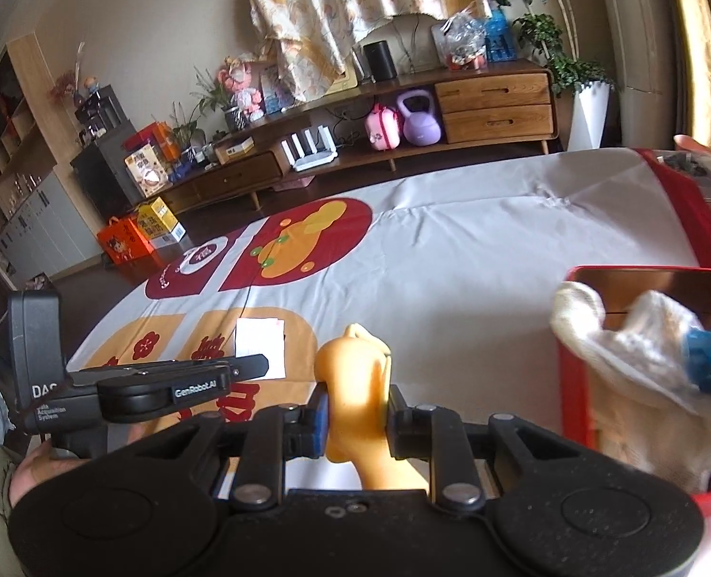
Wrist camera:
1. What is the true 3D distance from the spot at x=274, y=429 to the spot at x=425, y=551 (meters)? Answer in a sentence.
Taking depth into account, the spot at x=274, y=429 and the spot at x=425, y=551 are 0.052m apart.
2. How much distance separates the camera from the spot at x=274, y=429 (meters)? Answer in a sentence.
Measured from the camera, the spot at x=274, y=429 is 0.085m away.
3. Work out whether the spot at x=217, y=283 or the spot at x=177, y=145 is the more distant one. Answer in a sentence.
Between the spot at x=217, y=283 and the spot at x=177, y=145, the greater distance from the camera belongs to the spot at x=177, y=145.
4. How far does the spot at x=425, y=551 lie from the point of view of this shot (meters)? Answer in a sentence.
The spot at x=425, y=551 lies at roughly 0.045m from the camera.
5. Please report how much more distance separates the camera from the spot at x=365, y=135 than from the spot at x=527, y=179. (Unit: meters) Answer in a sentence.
How much farther the spot at x=365, y=135 is than the spot at x=527, y=179 from the camera: 1.310m.
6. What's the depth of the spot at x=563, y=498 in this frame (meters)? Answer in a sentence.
From the viewpoint of this photo, the spot at x=563, y=498 is 0.050m away.
